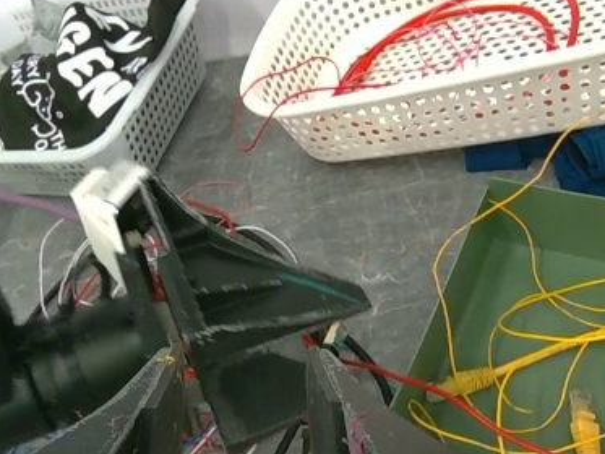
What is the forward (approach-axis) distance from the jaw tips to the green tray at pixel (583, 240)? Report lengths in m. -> 0.21 metres
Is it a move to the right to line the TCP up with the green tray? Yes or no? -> Yes
